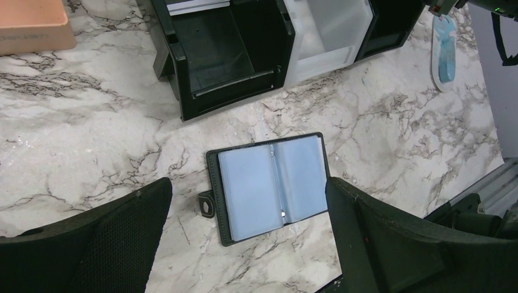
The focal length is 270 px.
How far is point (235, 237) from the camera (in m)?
0.28
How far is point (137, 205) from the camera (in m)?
0.11
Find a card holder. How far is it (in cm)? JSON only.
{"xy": [261, 198], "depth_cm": 29.7}
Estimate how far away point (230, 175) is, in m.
0.28
